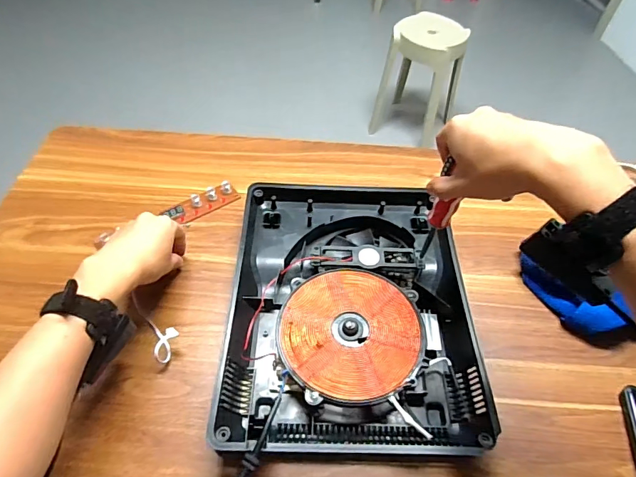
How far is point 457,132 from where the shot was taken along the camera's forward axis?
1.189 feet

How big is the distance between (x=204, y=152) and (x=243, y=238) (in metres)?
0.26

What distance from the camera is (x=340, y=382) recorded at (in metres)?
0.43

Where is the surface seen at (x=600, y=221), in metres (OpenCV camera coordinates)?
(0.183, -0.011, 0.275)

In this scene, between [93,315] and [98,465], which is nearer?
[93,315]

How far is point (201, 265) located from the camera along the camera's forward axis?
571 mm

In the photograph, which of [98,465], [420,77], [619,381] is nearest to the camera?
[98,465]

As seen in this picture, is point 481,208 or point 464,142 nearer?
point 464,142

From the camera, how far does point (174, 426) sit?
0.45 m

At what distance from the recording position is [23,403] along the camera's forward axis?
1.006 feet

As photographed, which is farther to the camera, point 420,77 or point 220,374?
point 420,77

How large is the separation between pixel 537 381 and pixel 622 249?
0.933 feet

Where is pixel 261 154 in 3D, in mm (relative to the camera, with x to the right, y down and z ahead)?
(-97, -143, 722)

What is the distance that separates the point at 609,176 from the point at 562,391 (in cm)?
31.6

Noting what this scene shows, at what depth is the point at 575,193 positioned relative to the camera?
0.28m

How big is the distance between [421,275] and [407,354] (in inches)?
4.88

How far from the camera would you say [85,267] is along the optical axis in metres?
0.41

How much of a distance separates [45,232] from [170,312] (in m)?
0.24

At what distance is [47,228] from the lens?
1.995 feet

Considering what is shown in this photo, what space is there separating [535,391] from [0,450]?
507mm

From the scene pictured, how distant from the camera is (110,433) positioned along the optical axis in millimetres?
443

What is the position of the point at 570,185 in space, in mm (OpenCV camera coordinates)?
(169, -36, 285)

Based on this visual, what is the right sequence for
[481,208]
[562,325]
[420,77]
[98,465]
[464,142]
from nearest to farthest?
[464,142]
[98,465]
[562,325]
[481,208]
[420,77]
